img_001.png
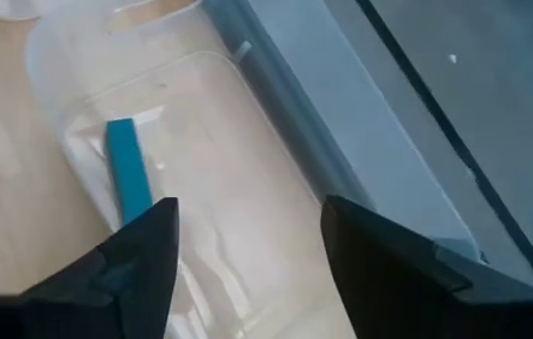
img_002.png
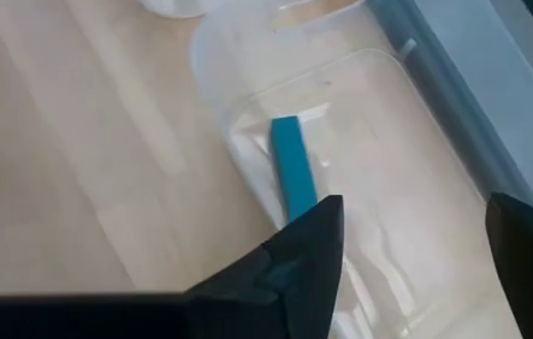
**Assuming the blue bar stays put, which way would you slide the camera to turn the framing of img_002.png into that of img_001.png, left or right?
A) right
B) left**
A) right

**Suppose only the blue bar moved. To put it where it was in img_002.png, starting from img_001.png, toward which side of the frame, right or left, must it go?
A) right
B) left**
A) right

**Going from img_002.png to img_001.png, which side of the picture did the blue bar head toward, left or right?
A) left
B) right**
A) left

